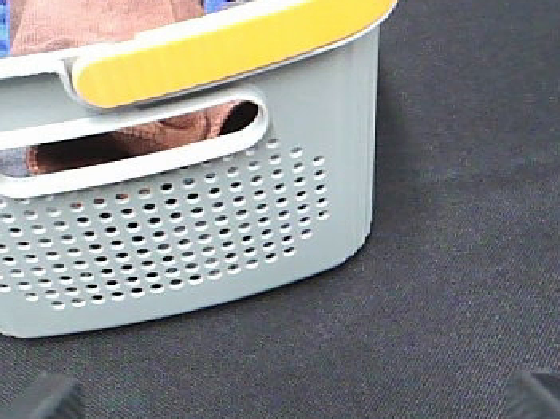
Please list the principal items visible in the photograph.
A basket, brown fabric, blue material
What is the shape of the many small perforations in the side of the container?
Round or oval
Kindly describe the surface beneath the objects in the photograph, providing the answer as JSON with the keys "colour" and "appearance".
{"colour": "black", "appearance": "woven fabric"}
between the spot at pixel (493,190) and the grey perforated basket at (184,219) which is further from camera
The spot at pixel (493,190)
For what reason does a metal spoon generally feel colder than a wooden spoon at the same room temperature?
Metal conducts heat away from the hand more rapidly than wood does.
